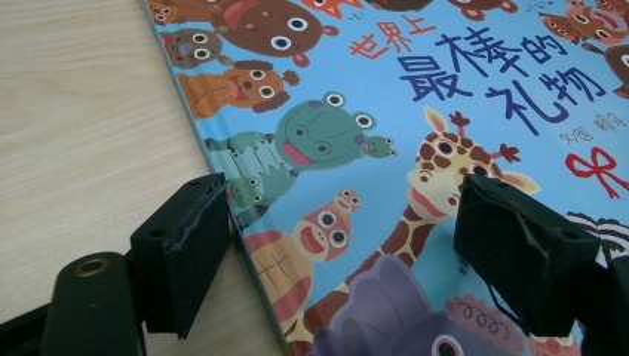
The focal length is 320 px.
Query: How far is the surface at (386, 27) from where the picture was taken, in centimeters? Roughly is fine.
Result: 16cm
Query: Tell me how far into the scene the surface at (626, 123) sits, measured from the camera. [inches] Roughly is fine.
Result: 6in
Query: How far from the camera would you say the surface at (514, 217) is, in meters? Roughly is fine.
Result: 0.07m
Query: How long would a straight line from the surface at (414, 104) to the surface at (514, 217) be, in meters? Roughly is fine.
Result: 0.07m
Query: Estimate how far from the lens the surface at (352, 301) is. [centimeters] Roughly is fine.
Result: 8cm
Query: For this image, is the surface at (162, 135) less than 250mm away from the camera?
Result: yes
